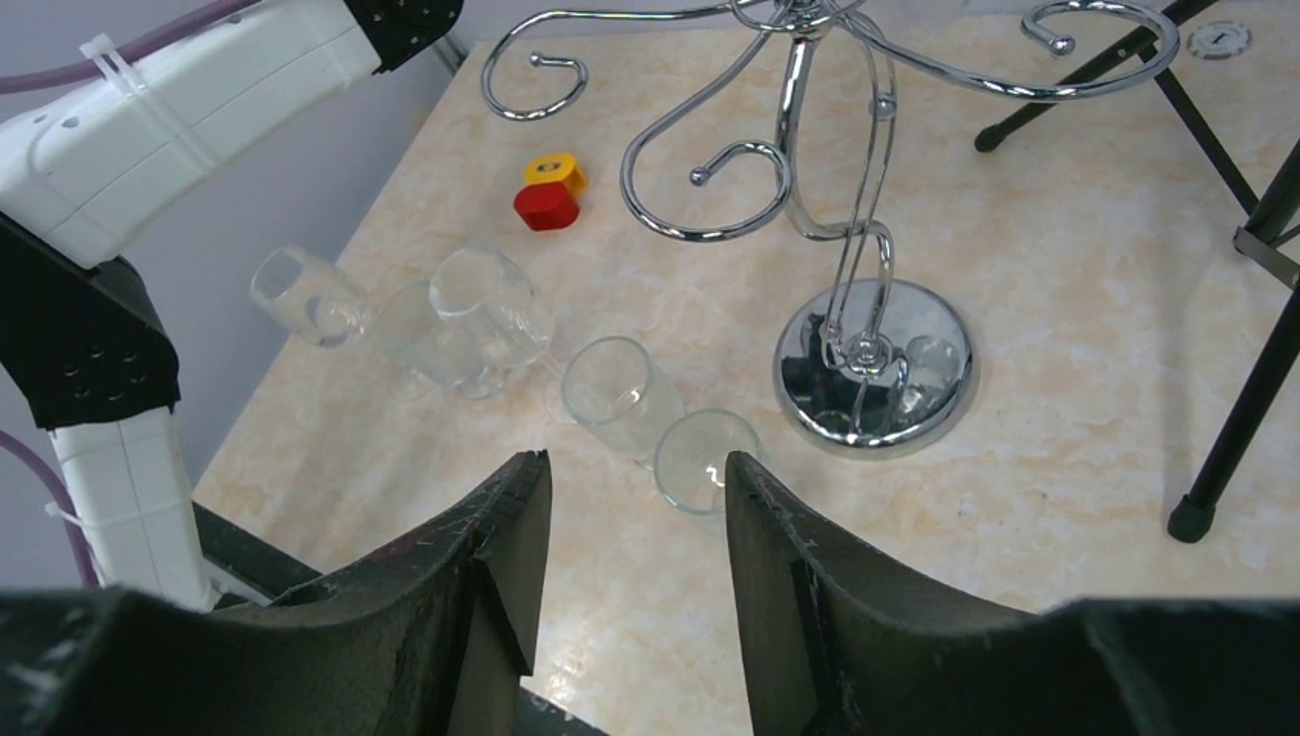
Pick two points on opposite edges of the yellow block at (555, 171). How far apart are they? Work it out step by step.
Actual span: about 6.5 cm
Opposite edges: (529, 164), (585, 179)
Span in pixels = sqrt((585 - 529)^2 + (179 - 164)^2) = 58 px
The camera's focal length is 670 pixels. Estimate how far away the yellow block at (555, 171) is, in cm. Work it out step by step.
Distance from the camera = focal length * actual span / span in pixels = 670 * 6.5 / 58 = 75.1 cm
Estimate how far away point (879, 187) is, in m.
0.572
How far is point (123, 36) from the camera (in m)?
0.643
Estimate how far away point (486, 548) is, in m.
0.091
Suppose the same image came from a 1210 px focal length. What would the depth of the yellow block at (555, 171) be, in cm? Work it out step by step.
Distance from the camera = focal length * actual span / span in pixels = 1210 * 6.5 / 58 = 135.6 cm
